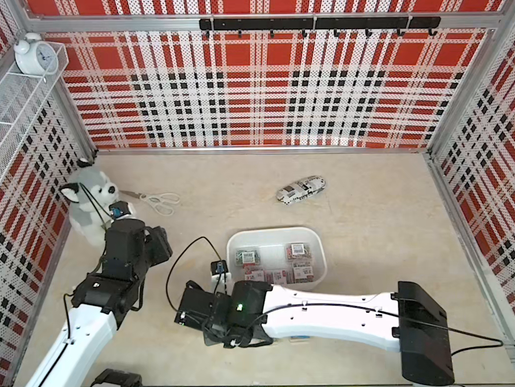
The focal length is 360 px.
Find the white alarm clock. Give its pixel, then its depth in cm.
(31, 55), 81.0 cm
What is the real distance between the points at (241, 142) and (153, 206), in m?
0.389
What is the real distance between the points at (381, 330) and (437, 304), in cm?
10.7
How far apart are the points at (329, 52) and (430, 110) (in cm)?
40.9
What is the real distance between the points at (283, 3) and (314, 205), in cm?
55.8
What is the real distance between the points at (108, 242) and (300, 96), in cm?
76.5
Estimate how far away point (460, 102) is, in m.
1.094
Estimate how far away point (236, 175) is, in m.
1.184
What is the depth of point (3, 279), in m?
0.838
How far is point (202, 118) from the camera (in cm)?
120.9
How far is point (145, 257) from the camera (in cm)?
68.7
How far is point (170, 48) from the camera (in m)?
0.991
